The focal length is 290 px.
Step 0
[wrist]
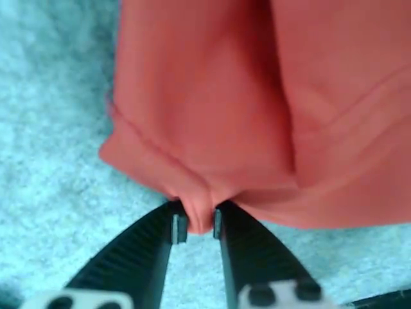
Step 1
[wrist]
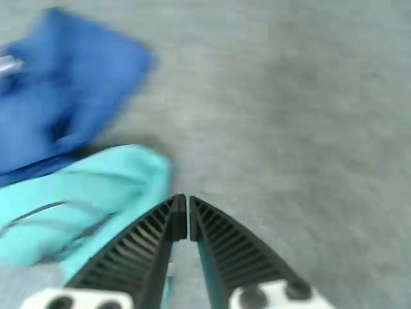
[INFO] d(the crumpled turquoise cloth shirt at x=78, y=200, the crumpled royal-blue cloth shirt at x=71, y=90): 11.2 centimeters
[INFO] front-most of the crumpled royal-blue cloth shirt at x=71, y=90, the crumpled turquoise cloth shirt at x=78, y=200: The crumpled turquoise cloth shirt
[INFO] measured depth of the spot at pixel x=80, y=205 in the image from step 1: 23.8 centimeters
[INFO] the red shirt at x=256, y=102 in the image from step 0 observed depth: 8.7 centimeters
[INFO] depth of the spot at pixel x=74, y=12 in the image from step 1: 30.2 centimeters
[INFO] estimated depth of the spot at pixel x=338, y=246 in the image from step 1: 27.1 centimeters
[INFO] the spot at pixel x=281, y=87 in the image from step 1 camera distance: 28.0 centimeters
